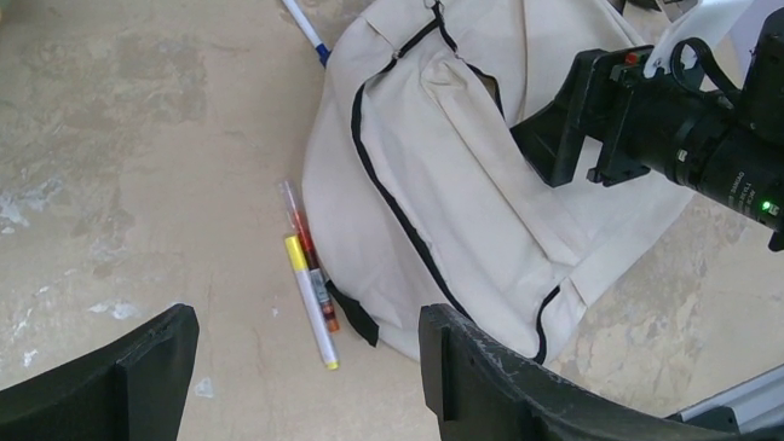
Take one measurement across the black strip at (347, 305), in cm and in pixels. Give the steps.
True size ~ 6.8 cm
Edge pixels: (327, 281), (377, 340)
Size in pixels = sqrt((377 - 327)**2 + (340 - 281)**2) = 77 px
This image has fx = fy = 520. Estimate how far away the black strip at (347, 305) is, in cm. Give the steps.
Depth = focal length * true size / size in pixels = 520 * 6.8 / 77 = 45.9 cm
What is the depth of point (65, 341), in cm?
40.0
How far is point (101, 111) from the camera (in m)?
0.431
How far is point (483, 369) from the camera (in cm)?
9.6
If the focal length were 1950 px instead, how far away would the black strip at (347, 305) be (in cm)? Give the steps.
Depth = focal length * true size / size in pixels = 1950 * 6.8 / 77 = 172.2 cm
